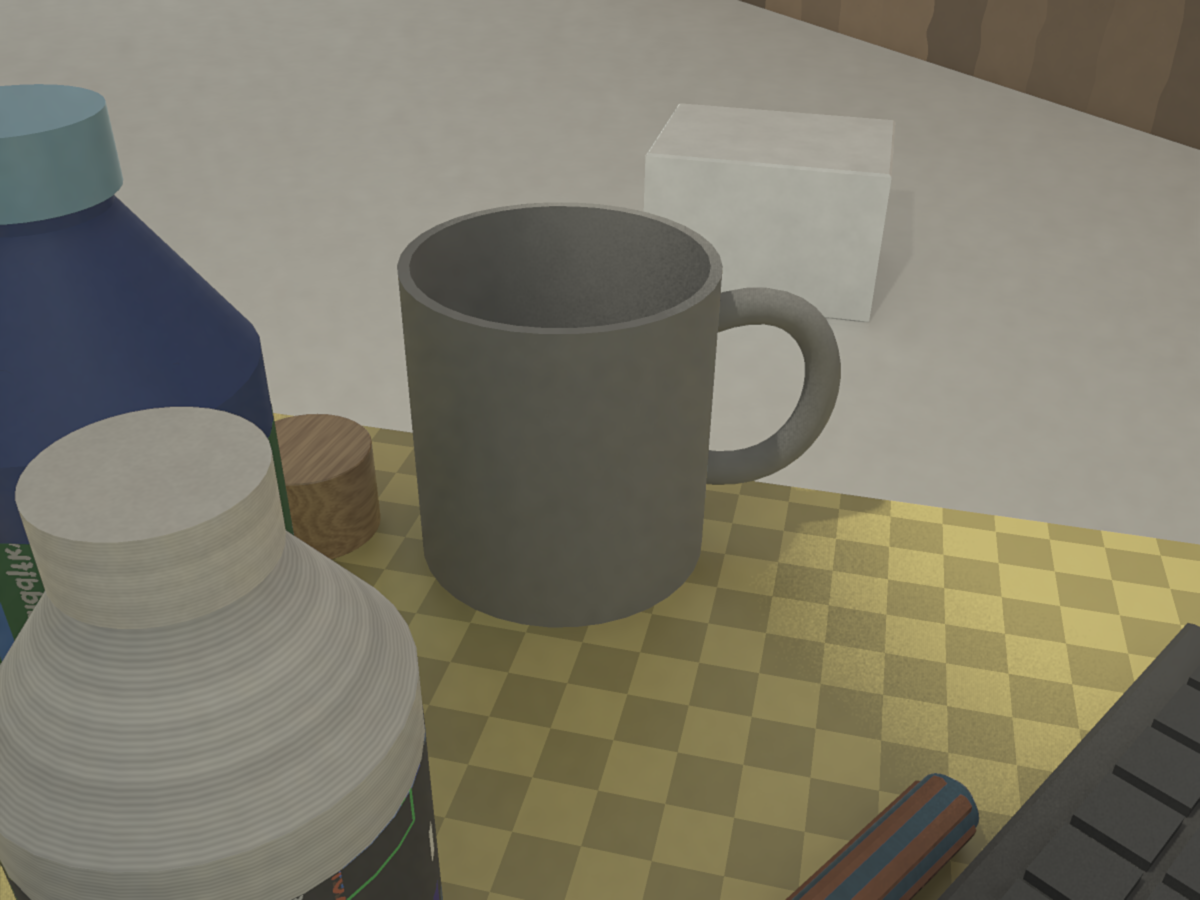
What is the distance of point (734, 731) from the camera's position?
269mm

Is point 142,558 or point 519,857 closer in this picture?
point 142,558

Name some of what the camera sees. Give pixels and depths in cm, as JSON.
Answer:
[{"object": "cylinder", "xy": [329, 481], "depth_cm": 30.8}]

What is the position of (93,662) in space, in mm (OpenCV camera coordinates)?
(-61, 26, 137)

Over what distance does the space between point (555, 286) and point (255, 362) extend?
14.2 centimetres

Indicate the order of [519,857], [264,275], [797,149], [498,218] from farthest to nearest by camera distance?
[264,275]
[797,149]
[498,218]
[519,857]

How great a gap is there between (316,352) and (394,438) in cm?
138.7

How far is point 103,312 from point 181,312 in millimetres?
14

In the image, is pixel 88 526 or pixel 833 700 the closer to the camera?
pixel 88 526

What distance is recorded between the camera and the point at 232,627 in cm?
14.0

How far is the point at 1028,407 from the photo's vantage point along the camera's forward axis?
1594 millimetres

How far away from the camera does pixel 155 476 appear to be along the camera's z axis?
0.454 ft

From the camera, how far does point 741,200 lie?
1751 mm

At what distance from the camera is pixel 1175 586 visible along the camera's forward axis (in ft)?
1.04

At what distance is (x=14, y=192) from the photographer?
0.17 meters

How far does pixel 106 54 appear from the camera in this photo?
125.41 inches

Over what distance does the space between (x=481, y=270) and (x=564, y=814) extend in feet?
0.50

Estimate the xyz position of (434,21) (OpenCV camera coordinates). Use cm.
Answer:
(-52.5, -136.0, 357.7)
